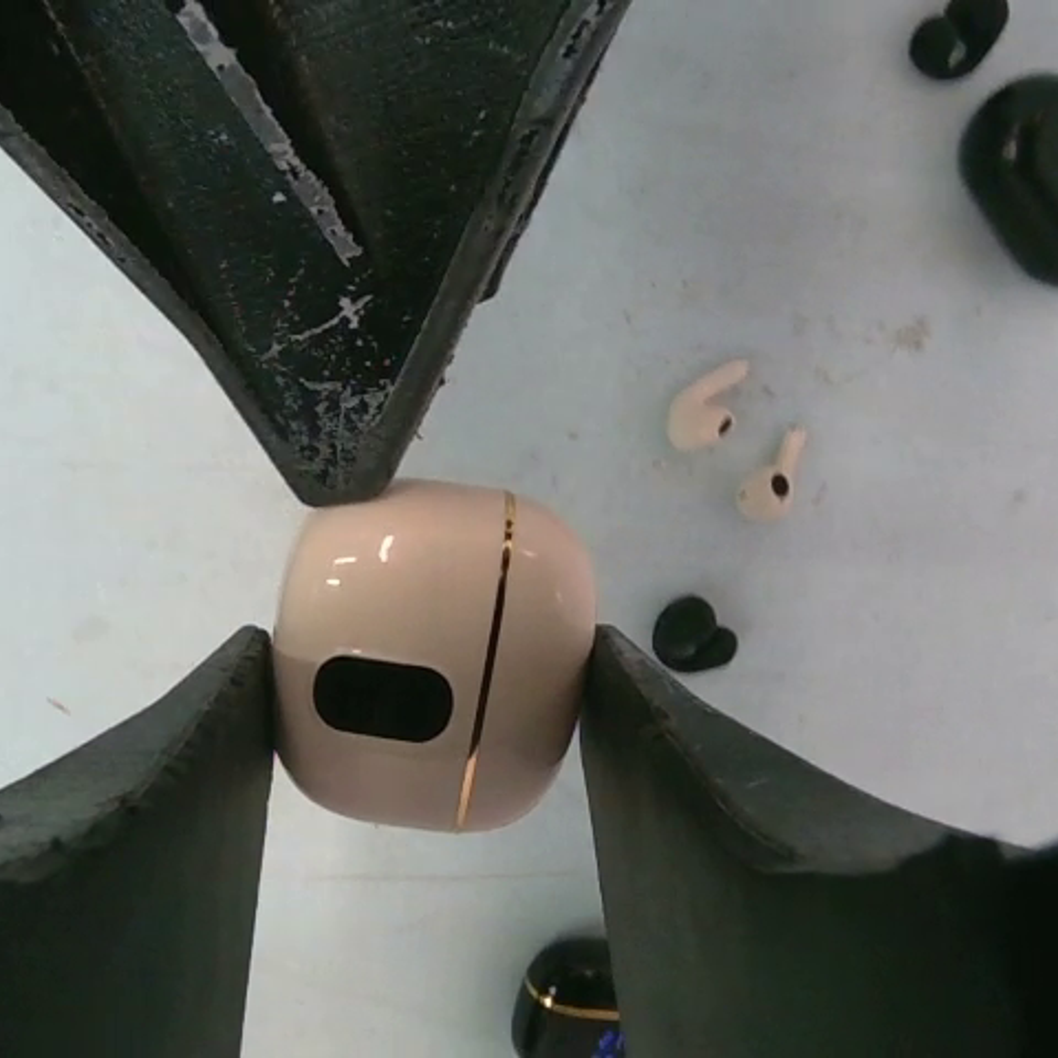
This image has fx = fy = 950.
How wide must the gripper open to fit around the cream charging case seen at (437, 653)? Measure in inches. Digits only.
1.6
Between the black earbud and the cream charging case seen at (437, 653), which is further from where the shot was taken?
black earbud
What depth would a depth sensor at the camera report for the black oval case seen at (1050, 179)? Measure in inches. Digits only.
10.4
